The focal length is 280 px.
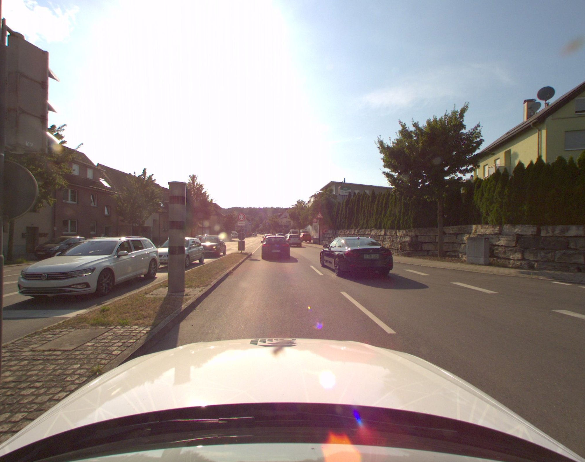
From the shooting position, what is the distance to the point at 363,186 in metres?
57.4

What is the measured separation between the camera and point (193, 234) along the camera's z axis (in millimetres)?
53698

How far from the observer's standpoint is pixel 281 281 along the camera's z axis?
8.94 metres

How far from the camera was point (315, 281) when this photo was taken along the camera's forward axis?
8943mm

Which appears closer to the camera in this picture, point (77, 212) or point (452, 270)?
point (452, 270)

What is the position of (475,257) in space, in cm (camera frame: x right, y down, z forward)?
(791, 114, 1308)

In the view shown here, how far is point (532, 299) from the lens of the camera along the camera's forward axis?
658 centimetres

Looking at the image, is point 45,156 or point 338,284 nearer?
point 45,156

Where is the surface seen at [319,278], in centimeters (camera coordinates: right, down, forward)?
(86, 159, 965)

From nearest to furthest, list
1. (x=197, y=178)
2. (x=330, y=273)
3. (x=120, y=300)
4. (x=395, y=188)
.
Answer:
(x=120, y=300) → (x=330, y=273) → (x=395, y=188) → (x=197, y=178)

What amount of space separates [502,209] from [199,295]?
13.7m

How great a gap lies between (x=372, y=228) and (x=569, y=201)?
507 inches

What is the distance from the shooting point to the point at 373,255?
9.23 metres

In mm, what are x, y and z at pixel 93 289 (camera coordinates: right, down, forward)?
(-4685, 1354, 6253)

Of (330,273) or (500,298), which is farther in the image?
(330,273)

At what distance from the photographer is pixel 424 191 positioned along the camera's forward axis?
14.6 m

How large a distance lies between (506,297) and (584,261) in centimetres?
647

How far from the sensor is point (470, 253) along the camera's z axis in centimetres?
1330

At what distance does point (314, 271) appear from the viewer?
11.5m

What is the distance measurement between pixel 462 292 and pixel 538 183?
8070mm

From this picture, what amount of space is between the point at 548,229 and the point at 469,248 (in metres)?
2.63

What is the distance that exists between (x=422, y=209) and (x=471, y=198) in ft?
8.38

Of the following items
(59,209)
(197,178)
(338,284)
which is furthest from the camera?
(197,178)
